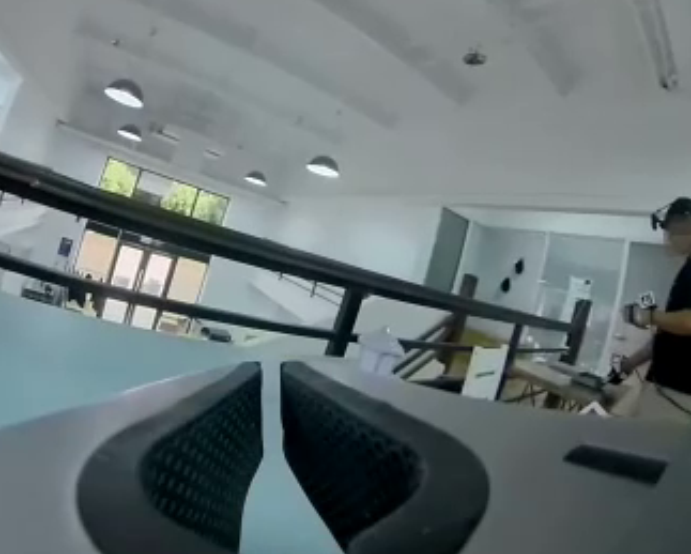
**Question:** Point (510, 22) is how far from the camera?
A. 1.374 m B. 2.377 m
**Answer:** B

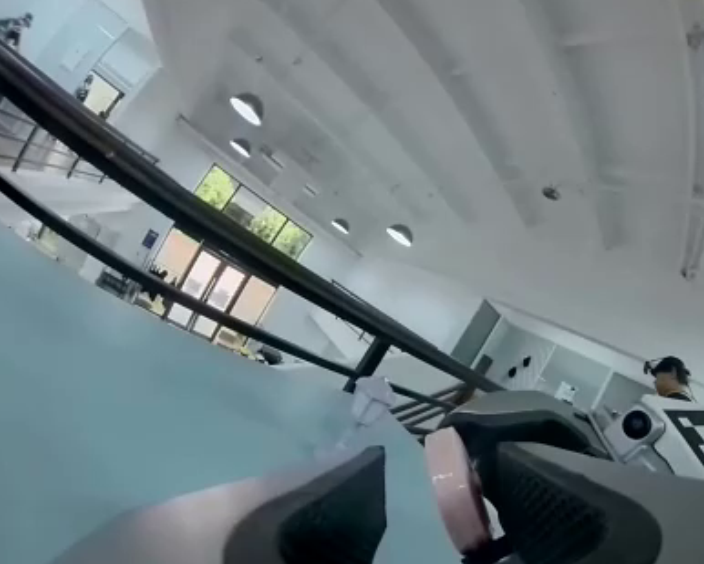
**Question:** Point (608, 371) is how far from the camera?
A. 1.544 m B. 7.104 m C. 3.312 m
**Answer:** C

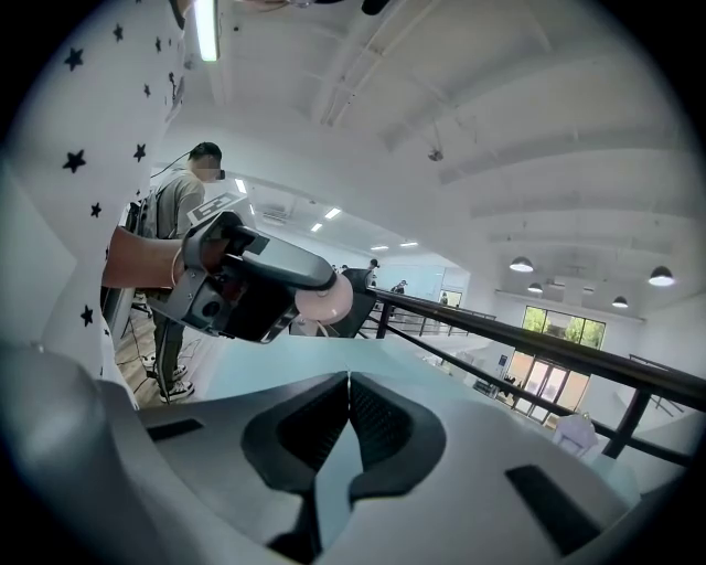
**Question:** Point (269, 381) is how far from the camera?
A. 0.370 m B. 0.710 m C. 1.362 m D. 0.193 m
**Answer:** A

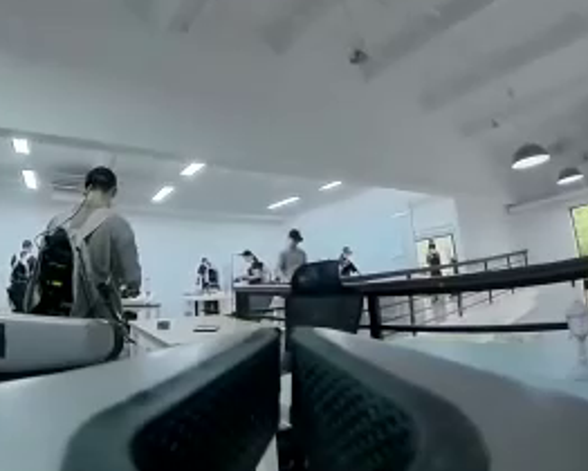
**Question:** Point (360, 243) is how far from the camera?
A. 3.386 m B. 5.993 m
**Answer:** B

